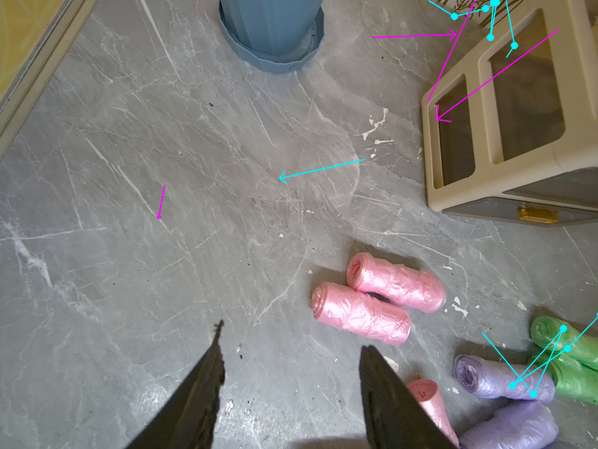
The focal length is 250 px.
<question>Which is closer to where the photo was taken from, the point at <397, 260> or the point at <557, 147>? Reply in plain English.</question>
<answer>The point at <557, 147> is the nearer one.</answer>
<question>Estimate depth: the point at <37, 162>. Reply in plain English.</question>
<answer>Its depth is about 23.0 cm.</answer>
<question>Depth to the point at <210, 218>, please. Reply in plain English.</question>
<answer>I'd say 26.2 cm.</answer>
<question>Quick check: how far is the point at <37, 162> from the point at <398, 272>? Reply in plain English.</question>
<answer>Estimated: 37.6 cm.</answer>
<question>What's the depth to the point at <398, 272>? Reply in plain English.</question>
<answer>Maybe 27.4 cm.</answer>
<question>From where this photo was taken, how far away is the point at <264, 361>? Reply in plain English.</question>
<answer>Somewhere near 25.4 cm.</answer>
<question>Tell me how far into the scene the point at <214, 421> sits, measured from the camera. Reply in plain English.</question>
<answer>Approximately 8.9 cm.</answer>
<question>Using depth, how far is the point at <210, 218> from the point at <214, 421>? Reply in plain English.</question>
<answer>Approximately 19.8 cm.</answer>
